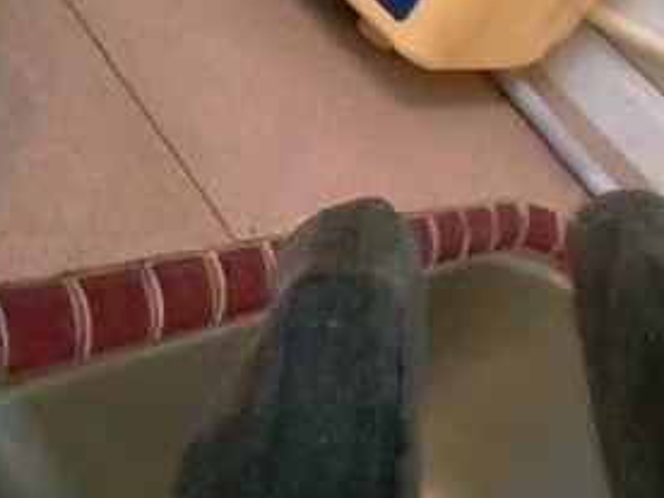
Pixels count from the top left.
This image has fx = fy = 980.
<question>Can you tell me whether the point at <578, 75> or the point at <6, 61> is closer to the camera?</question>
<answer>point at <6, 61></answer>
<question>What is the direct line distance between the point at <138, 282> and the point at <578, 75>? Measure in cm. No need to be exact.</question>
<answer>30</answer>
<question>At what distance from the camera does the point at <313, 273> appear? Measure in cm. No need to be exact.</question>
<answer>8</answer>
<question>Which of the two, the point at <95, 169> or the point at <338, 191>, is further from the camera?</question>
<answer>point at <338, 191></answer>
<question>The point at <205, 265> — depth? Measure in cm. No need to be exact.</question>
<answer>23</answer>
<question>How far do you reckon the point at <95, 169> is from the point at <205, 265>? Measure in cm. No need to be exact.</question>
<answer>4</answer>
